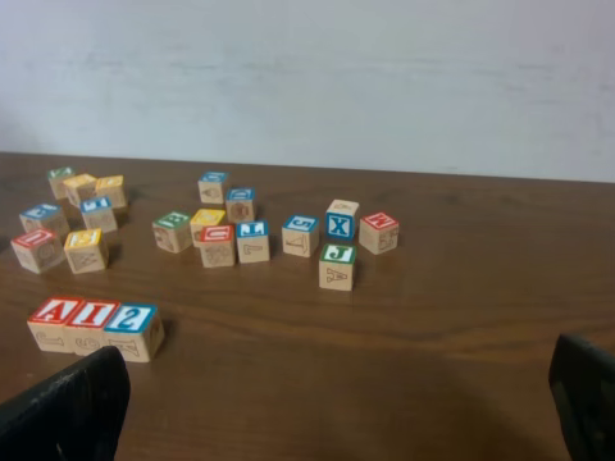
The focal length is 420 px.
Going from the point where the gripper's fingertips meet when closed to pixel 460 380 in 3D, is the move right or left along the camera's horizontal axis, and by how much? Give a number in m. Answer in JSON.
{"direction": "right", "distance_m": 0.105}

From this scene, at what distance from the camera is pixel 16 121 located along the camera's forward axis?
26.47 inches

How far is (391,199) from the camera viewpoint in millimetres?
535

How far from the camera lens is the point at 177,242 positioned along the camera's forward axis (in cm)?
43.8

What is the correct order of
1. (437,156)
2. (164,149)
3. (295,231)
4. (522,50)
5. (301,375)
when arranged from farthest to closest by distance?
(164,149) > (437,156) > (522,50) > (295,231) > (301,375)

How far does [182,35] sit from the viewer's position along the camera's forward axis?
564 millimetres

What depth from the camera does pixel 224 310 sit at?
362 millimetres

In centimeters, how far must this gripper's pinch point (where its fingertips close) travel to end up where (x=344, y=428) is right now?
19.4

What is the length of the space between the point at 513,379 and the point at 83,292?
0.367 metres

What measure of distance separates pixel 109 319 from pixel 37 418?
0.266 metres

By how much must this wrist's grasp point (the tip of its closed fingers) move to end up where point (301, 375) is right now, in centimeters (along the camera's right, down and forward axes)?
(-0.9, 7.0, 20.6)

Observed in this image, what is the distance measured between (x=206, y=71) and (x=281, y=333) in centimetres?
41.0

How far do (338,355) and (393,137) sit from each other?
0.371 meters

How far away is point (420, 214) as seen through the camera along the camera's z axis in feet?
1.641

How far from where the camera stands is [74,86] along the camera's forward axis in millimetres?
627

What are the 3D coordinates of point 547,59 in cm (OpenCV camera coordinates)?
(30.5, -21.7, 50.7)

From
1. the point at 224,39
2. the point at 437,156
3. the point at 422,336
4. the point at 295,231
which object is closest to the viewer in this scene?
the point at 422,336

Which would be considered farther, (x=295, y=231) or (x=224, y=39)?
(x=224, y=39)

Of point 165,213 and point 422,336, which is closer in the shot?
point 422,336

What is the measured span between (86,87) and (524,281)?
0.639 meters

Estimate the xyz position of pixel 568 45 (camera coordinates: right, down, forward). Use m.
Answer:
(0.325, -0.231, 0.495)

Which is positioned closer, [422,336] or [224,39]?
[422,336]

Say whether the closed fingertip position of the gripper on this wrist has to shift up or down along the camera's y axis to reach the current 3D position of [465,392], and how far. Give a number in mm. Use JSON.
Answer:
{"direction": "down", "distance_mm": 79}

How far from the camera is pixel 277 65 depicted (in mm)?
565

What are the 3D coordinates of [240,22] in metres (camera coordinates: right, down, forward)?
(-0.087, -0.272, 0.544)

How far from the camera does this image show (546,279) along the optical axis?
387mm

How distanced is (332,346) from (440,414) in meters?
0.092
